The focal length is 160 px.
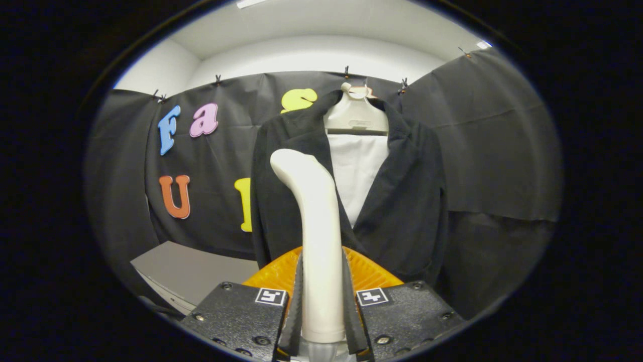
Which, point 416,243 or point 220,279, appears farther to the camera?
point 220,279

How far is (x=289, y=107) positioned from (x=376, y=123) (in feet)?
1.922

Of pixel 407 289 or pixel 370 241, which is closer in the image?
pixel 407 289

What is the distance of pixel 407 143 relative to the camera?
26.2 cm

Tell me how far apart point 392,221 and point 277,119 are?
31.0 cm

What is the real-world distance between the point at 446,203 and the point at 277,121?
0.405 meters

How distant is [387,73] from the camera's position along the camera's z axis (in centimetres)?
77.0

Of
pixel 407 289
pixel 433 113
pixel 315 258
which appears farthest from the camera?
pixel 433 113

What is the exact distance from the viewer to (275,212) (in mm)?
266

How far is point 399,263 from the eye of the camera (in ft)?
0.822

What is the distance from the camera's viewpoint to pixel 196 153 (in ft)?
2.130

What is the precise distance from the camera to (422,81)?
55.6 cm

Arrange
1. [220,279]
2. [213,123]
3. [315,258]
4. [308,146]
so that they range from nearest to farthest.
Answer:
[315,258] < [308,146] < [220,279] < [213,123]

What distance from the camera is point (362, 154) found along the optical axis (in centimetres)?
27.5

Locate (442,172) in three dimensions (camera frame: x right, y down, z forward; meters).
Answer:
(0.243, -0.028, 0.274)

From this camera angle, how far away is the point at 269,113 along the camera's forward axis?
2.297ft

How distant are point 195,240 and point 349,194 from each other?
0.994 metres

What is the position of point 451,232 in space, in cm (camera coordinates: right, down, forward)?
(49.4, 21.4, 46.2)

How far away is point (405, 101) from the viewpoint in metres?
0.753

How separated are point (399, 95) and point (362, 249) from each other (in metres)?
1.048

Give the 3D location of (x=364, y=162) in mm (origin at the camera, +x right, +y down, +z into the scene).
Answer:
(68, -44, 274)

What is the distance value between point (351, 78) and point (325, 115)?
76.0 centimetres
